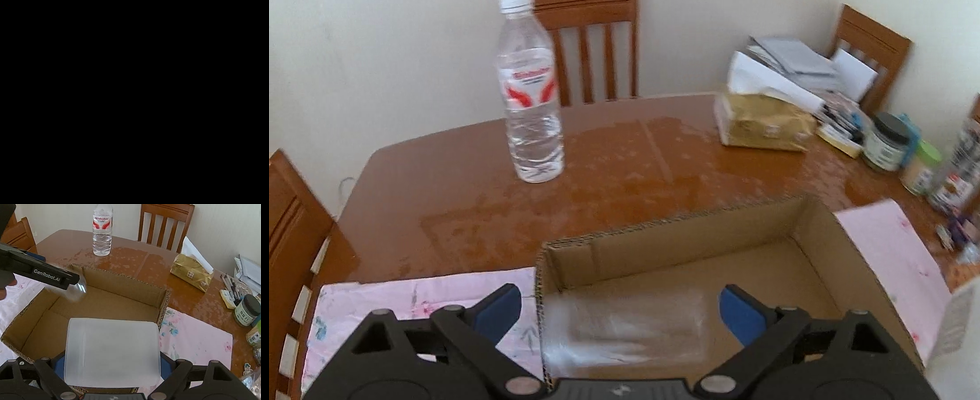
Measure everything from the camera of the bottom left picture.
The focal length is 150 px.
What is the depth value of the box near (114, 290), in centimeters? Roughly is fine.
About 37 centimeters.
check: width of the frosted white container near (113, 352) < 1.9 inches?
No.
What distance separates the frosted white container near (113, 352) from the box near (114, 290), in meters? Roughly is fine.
About 0.27 meters.
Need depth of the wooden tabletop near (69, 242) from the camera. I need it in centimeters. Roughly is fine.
About 57 centimeters.
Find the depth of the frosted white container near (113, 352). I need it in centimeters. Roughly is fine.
About 12 centimeters.
